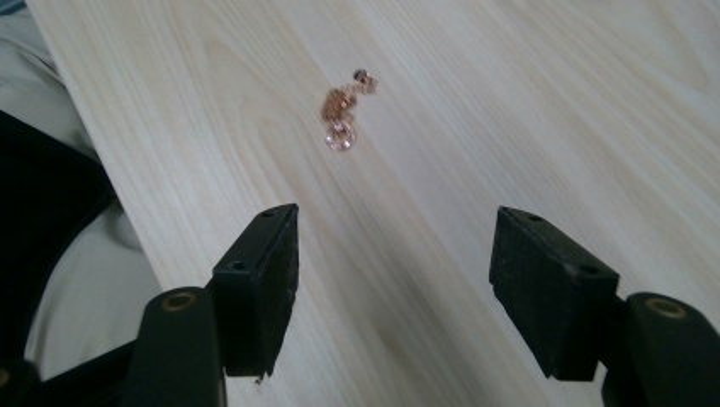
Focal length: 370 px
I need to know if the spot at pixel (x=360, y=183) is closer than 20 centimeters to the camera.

yes

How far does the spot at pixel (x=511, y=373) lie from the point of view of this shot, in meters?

0.136 meters

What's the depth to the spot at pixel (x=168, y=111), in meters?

0.168 meters

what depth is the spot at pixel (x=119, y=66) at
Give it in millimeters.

174 millimeters

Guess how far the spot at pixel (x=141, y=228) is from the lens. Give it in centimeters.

15.6 centimeters

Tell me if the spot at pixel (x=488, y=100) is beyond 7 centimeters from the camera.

yes

